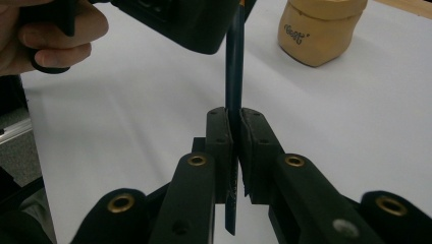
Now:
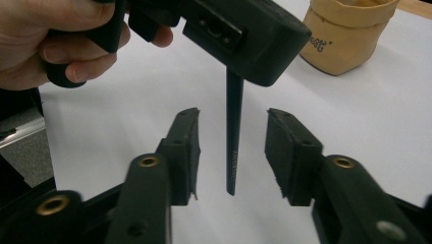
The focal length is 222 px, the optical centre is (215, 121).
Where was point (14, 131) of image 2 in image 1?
[2, 132]
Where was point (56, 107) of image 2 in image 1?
[41, 103]
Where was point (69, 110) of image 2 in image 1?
[55, 106]
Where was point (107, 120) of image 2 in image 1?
[92, 115]
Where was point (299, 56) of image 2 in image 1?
[280, 49]
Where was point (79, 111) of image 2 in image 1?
[65, 107]
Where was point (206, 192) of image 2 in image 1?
hidden
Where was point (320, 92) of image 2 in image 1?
[299, 83]
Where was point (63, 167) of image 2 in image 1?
[49, 161]
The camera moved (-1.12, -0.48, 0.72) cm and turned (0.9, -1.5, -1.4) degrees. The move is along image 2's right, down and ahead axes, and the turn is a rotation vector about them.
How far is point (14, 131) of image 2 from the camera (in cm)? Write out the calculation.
Match in image 1: (2, 132)
Lens distortion: small
Without the rotation = (2, 132) rotated by (-0.9, 1.5, 1.4) degrees = (13, 130)
Shift in x = 13 - 14 = -1 px, too small to triangulate
Depth: about 109.0 cm
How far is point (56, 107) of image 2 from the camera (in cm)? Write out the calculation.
Match in image 1: (41, 103)
Lens distortion: small
Without the rotation = (41, 103) rotated by (-0.9, 1.5, 1.4) degrees = (51, 103)
Shift in x = 51 - 56 = -5 px, too small to triangulate
Depth: about 25.5 cm
